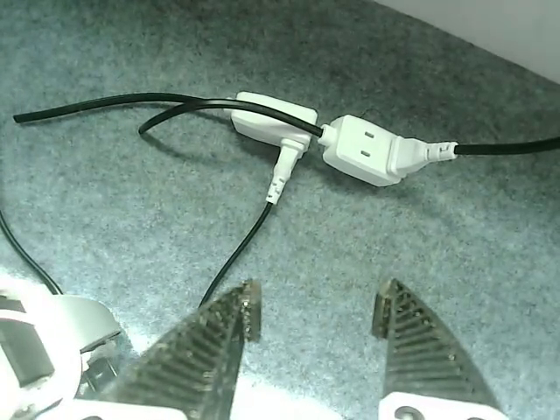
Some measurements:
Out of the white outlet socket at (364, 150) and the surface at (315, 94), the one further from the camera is the surface at (315, 94).
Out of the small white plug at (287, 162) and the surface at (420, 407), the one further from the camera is the small white plug at (287, 162).
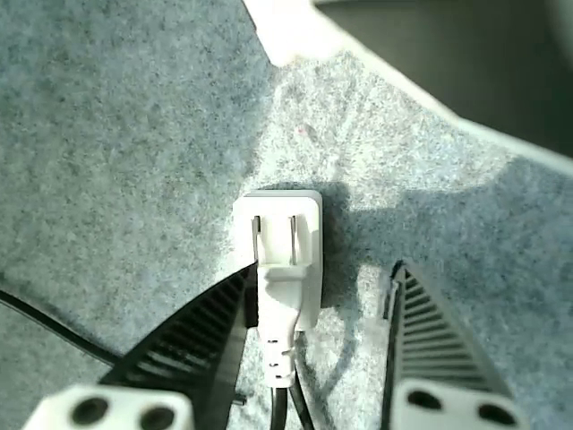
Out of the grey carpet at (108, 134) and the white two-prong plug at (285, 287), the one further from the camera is the grey carpet.
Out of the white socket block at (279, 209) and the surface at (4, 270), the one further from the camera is the surface at (4, 270).
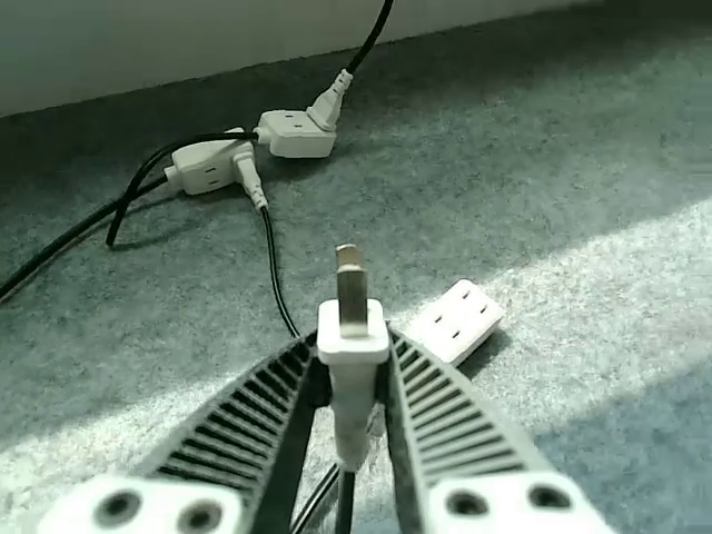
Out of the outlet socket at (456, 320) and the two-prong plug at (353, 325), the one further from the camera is the outlet socket.
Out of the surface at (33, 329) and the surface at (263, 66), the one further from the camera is the surface at (263, 66).
